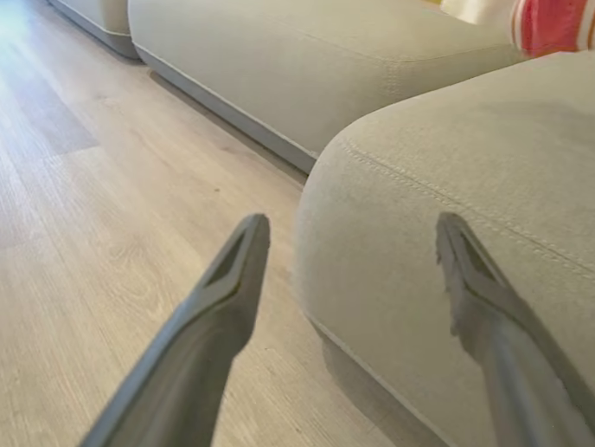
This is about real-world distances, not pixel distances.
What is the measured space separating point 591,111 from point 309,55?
0.509 metres

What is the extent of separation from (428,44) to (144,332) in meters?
0.648

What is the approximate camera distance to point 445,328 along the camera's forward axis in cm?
34.6

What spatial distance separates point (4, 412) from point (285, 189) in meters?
0.579

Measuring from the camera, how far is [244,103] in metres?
0.990

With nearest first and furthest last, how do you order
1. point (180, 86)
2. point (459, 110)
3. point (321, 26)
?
point (459, 110) < point (321, 26) < point (180, 86)

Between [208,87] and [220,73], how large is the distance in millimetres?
89

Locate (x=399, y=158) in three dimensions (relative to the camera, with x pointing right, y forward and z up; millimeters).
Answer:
(92, 377, 59)

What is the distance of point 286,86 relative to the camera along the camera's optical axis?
2.731 feet

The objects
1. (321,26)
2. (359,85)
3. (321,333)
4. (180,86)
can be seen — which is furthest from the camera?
(180,86)

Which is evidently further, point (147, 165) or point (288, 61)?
point (147, 165)

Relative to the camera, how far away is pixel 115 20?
149.0cm

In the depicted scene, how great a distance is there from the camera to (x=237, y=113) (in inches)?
40.98

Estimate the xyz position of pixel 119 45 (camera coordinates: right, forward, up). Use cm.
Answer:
(-63.5, 155.0, 63.9)

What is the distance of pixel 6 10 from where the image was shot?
7.166 feet

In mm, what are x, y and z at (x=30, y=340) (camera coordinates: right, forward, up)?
(-361, 648, -156)

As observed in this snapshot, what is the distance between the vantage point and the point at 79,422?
555mm

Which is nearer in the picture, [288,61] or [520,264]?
[520,264]

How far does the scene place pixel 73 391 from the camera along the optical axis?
58.5 centimetres

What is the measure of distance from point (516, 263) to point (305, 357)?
0.388 meters

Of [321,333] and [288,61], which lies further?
[288,61]

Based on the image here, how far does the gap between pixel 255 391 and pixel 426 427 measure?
0.786 feet

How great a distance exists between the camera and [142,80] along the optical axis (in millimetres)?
1462
